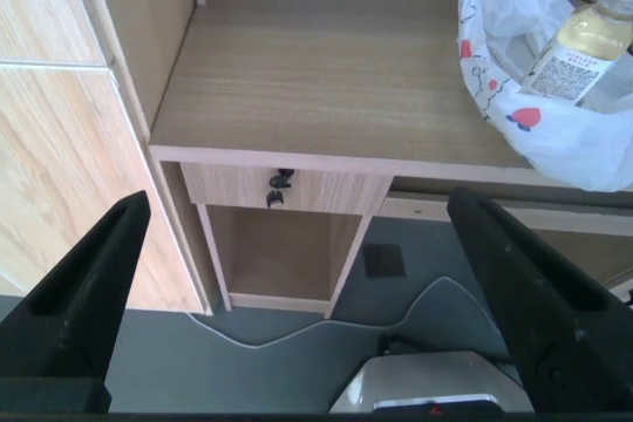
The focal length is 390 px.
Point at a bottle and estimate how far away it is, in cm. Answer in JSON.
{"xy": [593, 39], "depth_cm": 38.0}
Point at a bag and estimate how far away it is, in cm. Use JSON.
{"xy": [574, 141], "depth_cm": 40.8}
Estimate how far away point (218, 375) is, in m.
1.030
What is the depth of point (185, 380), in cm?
102.6
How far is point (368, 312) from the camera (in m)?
1.112
